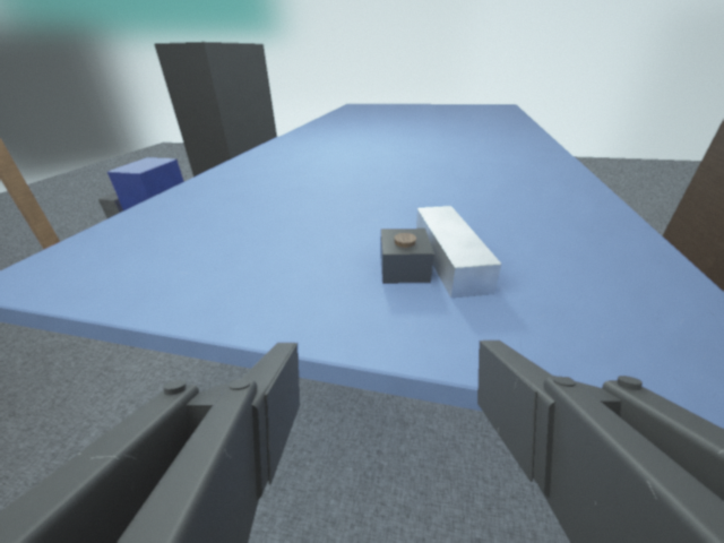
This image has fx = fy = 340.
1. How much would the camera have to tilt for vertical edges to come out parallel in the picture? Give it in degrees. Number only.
33
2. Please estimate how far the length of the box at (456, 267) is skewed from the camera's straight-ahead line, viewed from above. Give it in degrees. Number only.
5
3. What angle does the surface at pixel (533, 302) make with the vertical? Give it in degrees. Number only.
90
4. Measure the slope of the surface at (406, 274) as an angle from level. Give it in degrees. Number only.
90
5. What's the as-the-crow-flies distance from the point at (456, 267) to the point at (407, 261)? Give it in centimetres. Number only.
6
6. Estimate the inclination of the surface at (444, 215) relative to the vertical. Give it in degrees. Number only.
90
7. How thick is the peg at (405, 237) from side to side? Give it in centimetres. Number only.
3
